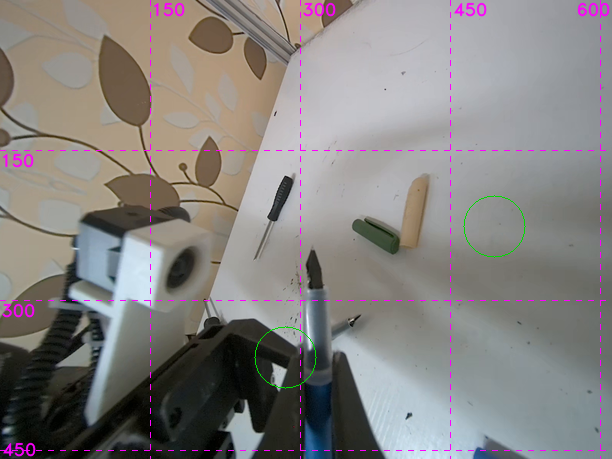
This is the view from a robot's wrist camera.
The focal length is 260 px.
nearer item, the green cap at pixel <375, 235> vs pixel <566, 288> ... Pixel <566, 288>
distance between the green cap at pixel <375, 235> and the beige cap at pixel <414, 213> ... 0.04 m
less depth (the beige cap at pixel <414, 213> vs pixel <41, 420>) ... Pixel <41, 420>
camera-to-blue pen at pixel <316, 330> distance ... 0.09 m
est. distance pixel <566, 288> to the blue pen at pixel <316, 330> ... 0.15 m
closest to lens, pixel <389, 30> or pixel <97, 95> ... Pixel <389, 30>
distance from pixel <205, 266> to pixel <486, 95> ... 0.24 m
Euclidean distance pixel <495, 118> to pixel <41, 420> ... 0.31 m
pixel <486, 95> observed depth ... 0.20 m
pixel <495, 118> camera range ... 0.19 m
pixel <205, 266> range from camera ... 0.13 m
